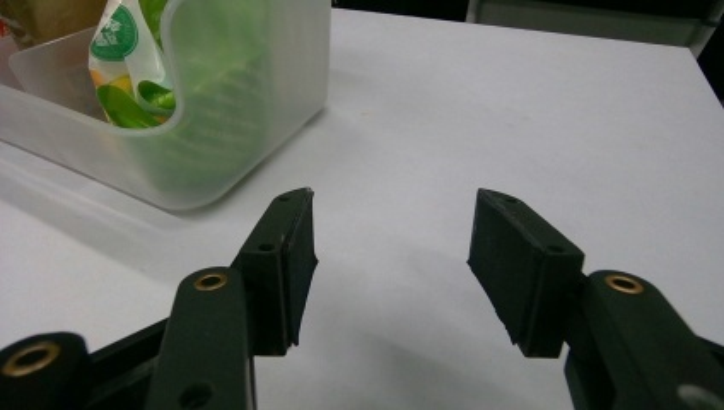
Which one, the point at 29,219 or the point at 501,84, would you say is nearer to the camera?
the point at 29,219

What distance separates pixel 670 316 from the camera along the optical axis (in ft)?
0.203

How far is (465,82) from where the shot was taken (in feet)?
0.894

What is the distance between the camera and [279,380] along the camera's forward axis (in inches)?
4.75

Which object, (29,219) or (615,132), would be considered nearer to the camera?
(29,219)

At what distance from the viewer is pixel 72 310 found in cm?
14.0

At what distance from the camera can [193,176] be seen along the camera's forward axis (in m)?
0.157

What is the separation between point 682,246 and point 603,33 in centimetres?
156.2

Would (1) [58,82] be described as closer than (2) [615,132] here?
Yes

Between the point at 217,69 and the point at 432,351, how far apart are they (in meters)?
0.131

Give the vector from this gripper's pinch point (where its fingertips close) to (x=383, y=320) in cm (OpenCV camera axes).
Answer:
(-0.1, 3.4, 2.4)

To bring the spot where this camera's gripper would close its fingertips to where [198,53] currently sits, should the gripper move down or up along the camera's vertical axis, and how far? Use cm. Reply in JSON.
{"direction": "up", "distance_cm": 6.2}

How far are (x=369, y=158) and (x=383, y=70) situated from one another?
11.5 centimetres

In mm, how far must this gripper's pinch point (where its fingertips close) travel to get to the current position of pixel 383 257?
47

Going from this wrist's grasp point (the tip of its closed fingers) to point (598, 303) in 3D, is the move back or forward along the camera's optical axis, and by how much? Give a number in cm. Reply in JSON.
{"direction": "back", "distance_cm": 4.6}

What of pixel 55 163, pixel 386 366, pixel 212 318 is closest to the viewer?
pixel 212 318

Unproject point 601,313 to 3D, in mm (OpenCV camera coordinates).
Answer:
(43, 19, 65)

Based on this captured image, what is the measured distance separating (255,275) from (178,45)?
0.091 metres

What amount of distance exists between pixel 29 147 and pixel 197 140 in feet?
0.418

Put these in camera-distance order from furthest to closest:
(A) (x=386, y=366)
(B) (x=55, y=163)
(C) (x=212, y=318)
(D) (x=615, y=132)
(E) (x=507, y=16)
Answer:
1. (E) (x=507, y=16)
2. (D) (x=615, y=132)
3. (B) (x=55, y=163)
4. (A) (x=386, y=366)
5. (C) (x=212, y=318)

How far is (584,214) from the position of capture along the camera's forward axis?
0.174m

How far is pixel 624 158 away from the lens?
0.676ft

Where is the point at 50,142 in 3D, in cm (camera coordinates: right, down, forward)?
(-15.0, -3.1, 17.8)

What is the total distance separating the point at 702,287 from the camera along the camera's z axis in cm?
14.5

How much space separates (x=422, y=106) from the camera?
24.8 centimetres

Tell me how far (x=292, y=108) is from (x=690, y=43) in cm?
159.7

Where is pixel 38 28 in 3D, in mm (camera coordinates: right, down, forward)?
(-148, -82, 169)
